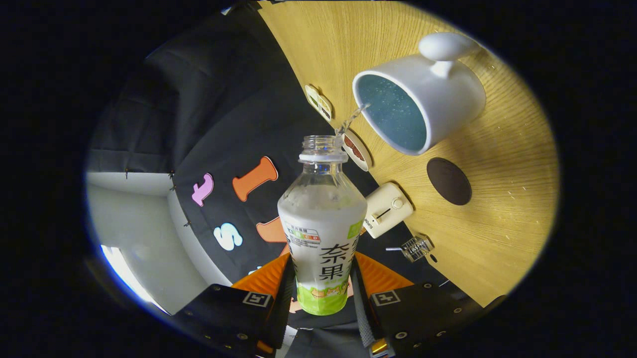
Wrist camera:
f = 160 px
<question>Find a dark round coaster. Give the pixel, then the depth in cm.</question>
<answer>(449, 180), 19.5cm</answer>
<question>How far apart are pixel (273, 99) and the small cream toaster at (387, 209) in real space, point to point?</question>
<answer>94.1cm.</answer>
<question>closer one? pixel (219, 86) / pixel (251, 299)</question>
<answer>Pixel (251, 299).</answer>
<question>For my depth test, please say which of pixel (233, 254) and pixel (327, 223) is the farther object.</question>
<answer>Pixel (233, 254).</answer>
